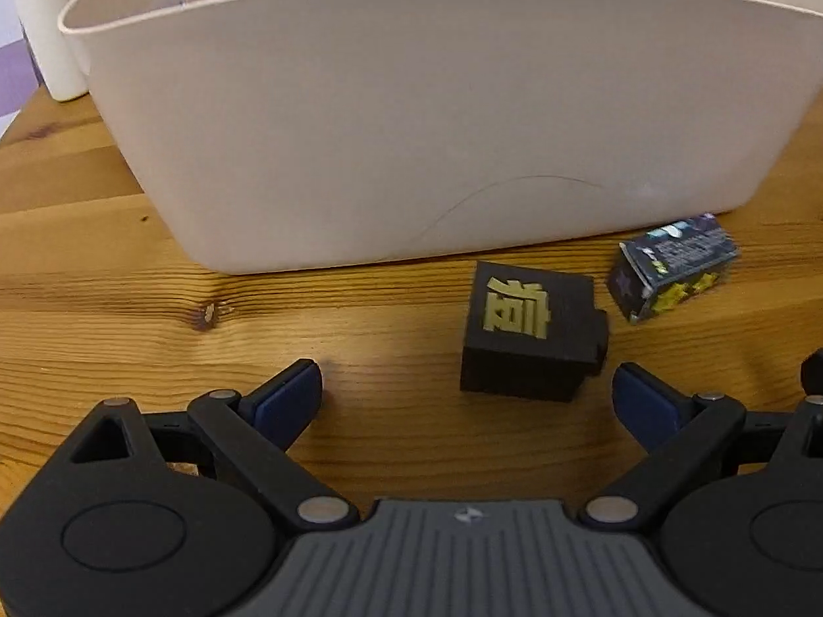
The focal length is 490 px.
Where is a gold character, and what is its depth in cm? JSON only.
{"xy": [535, 313], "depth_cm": 14.6}
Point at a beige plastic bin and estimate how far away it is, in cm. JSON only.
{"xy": [441, 102], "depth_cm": 12.4}
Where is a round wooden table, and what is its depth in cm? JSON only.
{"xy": [106, 280], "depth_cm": 17.7}
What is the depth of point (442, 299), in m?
0.183
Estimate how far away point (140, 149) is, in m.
0.118
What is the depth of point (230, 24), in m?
0.092
